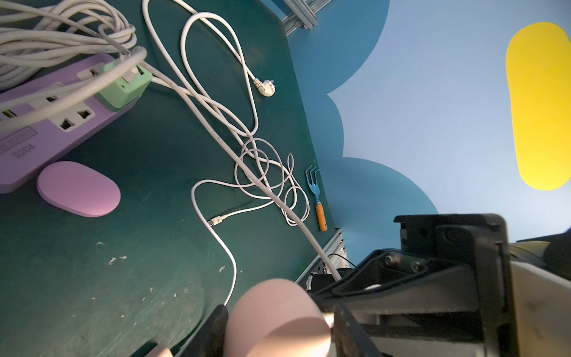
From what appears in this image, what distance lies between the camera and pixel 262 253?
40.3 cm

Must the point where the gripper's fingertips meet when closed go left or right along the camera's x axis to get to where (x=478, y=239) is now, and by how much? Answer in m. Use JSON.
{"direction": "right", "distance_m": 0.106}

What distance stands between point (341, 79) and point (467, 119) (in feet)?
1.16

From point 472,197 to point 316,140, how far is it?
473mm

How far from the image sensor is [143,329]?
0.23m

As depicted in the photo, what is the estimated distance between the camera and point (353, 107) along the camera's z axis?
0.65m

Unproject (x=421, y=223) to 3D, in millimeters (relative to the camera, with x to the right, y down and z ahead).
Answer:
(105, 21, 150)

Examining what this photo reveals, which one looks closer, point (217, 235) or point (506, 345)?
point (506, 345)

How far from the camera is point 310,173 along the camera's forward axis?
2.091 feet

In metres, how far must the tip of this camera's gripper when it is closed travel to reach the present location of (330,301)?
0.05

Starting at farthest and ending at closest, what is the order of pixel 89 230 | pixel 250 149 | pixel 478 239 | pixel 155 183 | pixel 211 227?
1. pixel 250 149
2. pixel 211 227
3. pixel 155 183
4. pixel 89 230
5. pixel 478 239

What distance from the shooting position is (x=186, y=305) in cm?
26.8

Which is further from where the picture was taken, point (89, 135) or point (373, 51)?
point (373, 51)

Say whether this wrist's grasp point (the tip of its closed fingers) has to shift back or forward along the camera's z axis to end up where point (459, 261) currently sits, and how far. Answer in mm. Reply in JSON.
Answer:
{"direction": "forward", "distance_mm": 22}

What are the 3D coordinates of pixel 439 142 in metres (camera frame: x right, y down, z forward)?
(0.442, -0.137, 0.560)

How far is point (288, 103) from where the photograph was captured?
1.960 feet

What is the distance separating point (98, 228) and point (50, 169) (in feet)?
0.22

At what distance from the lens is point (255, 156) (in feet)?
1.38

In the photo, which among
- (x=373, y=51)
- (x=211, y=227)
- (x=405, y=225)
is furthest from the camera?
(x=373, y=51)

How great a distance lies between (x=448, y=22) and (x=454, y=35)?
3.5 centimetres

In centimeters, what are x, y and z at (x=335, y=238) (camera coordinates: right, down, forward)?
(19.1, 14.6, 70.9)

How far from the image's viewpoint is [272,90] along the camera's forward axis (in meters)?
0.49

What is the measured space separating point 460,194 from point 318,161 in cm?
42.4

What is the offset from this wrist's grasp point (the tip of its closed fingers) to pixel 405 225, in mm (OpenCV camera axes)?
(104, -26, 72)

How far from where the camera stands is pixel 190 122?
1.040 feet

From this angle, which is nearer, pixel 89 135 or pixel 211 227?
pixel 89 135

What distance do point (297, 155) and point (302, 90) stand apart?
264 millimetres
